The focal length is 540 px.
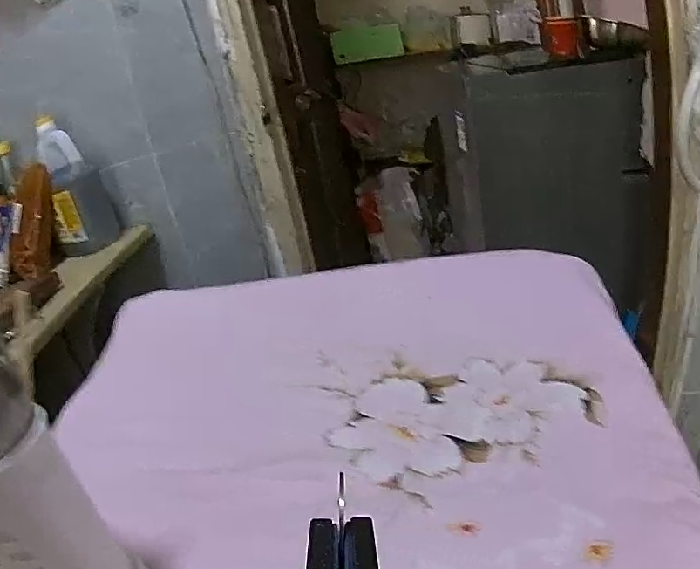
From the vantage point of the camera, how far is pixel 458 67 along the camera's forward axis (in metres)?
1.227

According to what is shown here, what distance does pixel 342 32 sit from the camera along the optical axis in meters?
1.782

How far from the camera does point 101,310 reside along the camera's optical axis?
3.212ft

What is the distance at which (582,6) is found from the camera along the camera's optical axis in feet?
5.065

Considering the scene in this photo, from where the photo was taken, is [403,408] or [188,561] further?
[403,408]

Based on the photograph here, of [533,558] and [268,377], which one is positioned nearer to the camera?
[533,558]

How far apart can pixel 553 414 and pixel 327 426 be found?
15.3cm

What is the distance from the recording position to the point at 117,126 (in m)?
0.826

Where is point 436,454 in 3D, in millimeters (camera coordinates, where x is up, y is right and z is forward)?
(-102, 53, 313)

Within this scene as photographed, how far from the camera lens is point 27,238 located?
77.2 centimetres

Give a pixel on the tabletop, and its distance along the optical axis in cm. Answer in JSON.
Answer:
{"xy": [238, 366], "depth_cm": 43.8}

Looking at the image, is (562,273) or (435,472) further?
(562,273)

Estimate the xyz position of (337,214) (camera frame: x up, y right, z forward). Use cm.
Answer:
(21.5, -3.6, 163.0)

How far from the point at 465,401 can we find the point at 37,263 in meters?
0.742

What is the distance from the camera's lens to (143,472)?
13.40 inches

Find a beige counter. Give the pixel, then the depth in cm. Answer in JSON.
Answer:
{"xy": [83, 279], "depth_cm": 72.8}

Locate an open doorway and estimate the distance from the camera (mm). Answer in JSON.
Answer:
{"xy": [465, 69], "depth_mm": 1171}

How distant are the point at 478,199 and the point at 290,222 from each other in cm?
52.2

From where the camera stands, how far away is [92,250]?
32.50 inches

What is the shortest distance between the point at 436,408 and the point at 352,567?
0.881 ft

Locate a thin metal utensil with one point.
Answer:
(340, 497)
